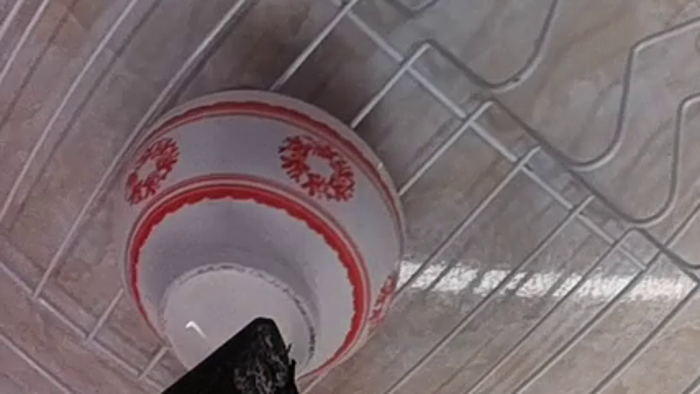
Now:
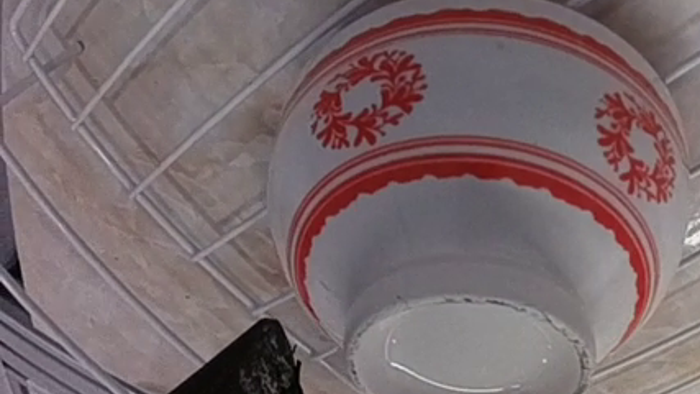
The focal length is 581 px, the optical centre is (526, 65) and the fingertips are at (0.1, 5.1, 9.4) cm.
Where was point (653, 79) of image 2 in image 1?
[341, 131]
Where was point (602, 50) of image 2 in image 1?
[290, 113]
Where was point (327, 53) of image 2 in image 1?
[131, 156]
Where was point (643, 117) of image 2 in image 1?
[318, 147]
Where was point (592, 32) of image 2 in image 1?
[287, 103]
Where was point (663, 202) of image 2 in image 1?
[343, 201]
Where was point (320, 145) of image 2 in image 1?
[128, 204]
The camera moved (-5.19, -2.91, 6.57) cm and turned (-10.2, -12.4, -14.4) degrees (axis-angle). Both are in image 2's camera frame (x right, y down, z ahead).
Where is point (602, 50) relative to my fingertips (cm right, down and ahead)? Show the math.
Same point in image 1: (290, 113)
Lens distortion: too large to triangulate
Depth ≈ 12.7 cm
Right of the camera = (x − centre x) × depth / focal length = (602 − 526) × 12.7 / 581 = 1.7 cm
Down from the camera = (y − centre y) × depth / focal length = (50 − 65) × 12.7 / 581 = -0.3 cm
Offset = (right, down, depth) − fingertips = (1.7, -0.3, 12.7) − (0.1, 5.1, 9.4) = (1.6, -5.4, 3.3) cm
Between the fingers? no
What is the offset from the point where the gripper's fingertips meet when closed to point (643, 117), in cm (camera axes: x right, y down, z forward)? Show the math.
Same point in image 1: (318, 147)
Lens distortion: too large to triangulate
Depth ≈ 12.2 cm
Right of the camera = (x − centre x) × depth / focal length = (643 − 526) × 12.2 / 581 = 2.5 cm
Down from the camera = (y − centre y) × depth / focal length = (117 − 65) × 12.2 / 581 = 1.1 cm
Offset = (right, down, depth) − fingertips = (2.5, 1.1, 12.2) − (0.1, 5.1, 9.4) = (2.4, -4.0, 2.8) cm
Between the fingers? no
